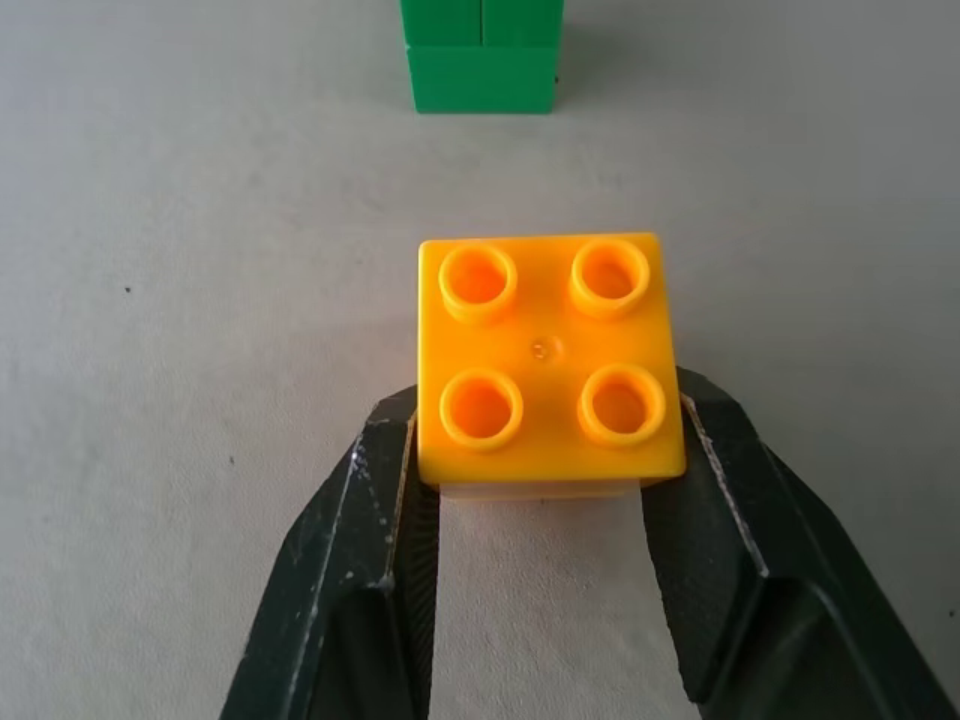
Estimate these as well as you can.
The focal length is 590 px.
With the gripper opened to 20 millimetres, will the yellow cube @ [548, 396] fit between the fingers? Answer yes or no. no
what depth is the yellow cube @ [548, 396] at 3.0 inches
